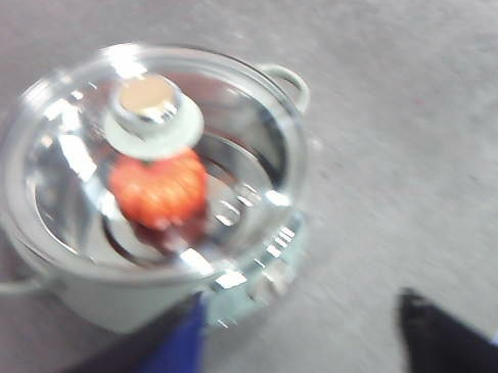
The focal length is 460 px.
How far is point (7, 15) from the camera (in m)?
0.639
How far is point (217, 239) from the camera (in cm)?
45.3
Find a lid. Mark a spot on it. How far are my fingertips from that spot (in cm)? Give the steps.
Where the fingertips would meet: at (301, 304), depth: about 13.3 cm
Lid: at (136, 105), depth: about 32.6 cm
Forward = object depth - fingertip depth = 32.6 - 13.3 = 19.3 cm
Right of the fingertips: about -11.6 cm
Down from the fingertips: about -10.1 cm
Straight-line distance = sqrt(forward^2 + right^2 + down^2) = sqrt(19.3^2 + (-11.6)^2 + (-10.1)^2) = 24.7 cm
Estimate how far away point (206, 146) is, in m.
0.476
